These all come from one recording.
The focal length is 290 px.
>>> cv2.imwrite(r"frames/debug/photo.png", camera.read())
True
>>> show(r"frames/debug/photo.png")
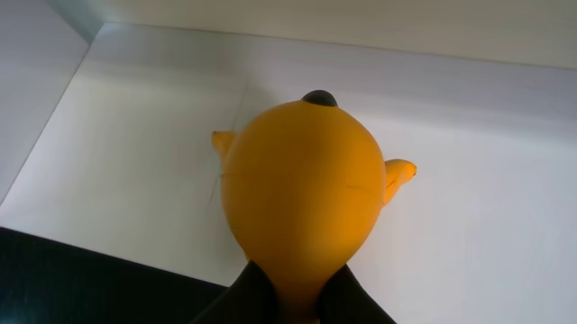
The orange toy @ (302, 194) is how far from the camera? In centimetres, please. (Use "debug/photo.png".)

6.8 centimetres

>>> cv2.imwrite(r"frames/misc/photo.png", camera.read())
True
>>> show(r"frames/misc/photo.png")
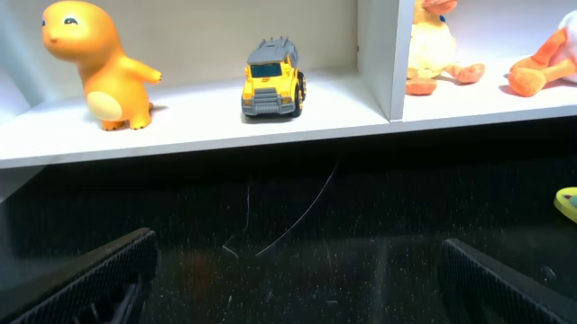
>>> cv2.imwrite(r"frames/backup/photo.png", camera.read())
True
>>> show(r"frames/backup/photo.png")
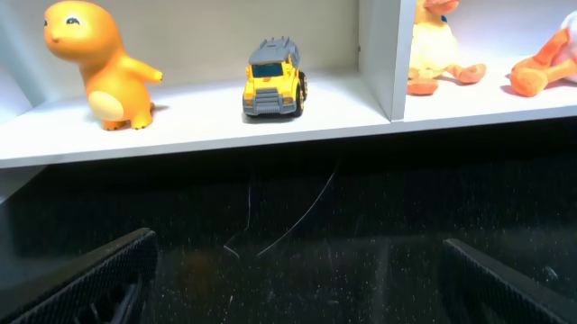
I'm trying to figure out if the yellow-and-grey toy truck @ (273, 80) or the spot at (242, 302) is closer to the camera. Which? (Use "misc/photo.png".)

the spot at (242, 302)

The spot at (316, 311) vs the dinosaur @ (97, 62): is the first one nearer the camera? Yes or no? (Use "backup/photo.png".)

yes

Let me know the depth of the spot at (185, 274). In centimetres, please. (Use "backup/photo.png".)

27.5 centimetres

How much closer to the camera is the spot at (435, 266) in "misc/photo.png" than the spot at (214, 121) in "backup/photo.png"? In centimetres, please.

8.5 centimetres

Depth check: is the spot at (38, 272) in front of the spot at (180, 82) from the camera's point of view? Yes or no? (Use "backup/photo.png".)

yes

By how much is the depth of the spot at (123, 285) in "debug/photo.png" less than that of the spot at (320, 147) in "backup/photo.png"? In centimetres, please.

24.7 centimetres

